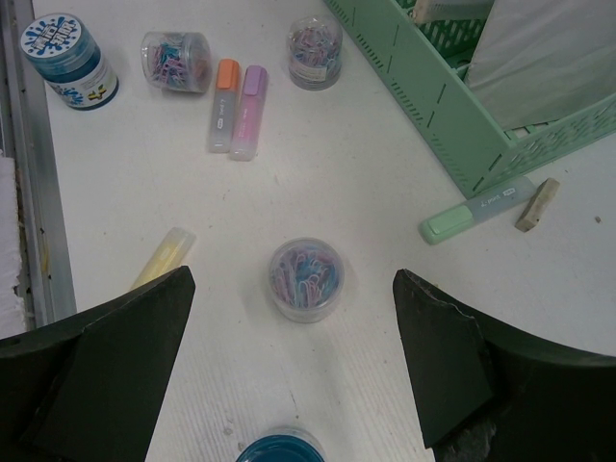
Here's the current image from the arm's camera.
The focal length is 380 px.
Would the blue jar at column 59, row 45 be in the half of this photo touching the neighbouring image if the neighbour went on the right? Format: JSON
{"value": "no"}
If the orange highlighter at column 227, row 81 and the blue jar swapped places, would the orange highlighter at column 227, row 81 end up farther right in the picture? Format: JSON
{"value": "no"}
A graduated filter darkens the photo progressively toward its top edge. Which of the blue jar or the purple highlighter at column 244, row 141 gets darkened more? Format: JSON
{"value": "the blue jar"}
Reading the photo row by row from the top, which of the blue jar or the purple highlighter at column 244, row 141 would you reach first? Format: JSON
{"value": "the blue jar"}
